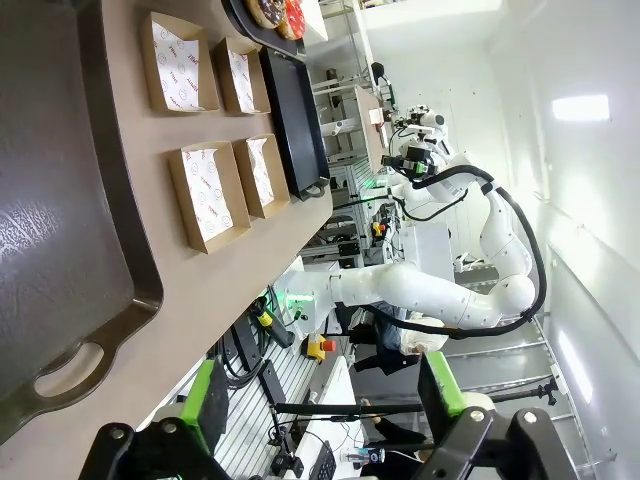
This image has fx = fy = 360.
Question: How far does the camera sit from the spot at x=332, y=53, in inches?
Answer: 147.1 in

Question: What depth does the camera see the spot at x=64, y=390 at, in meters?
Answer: 0.247 m

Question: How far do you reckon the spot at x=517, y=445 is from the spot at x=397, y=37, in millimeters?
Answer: 4676 mm

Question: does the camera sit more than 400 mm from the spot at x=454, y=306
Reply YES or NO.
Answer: YES

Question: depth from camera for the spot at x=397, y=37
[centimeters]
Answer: 386.5 cm

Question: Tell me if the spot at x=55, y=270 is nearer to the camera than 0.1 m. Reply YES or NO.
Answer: NO

